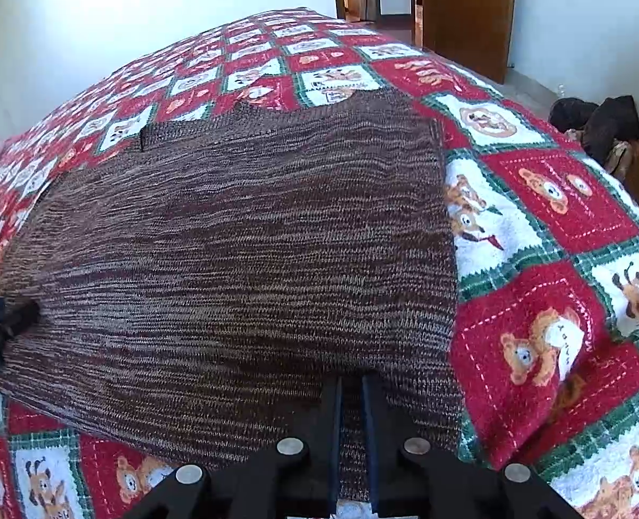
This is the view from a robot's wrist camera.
(1) From where the camera stands, is pixel x=598, y=259 or pixel x=186, y=455 closer?
Solution: pixel x=186, y=455
(2) distance from camera to pixel x=591, y=316 in meters?
Solution: 0.114 metres
(3) Which of pixel x=487, y=182 or pixel x=227, y=295 is the shorter distance from the camera?
Solution: pixel x=227, y=295
(4) What is the distance between the camera and pixel x=474, y=355 in meters?
Solution: 0.118 metres
(5) How far from the camera would you say pixel x=516, y=417 is in meters?
Solution: 0.098 metres
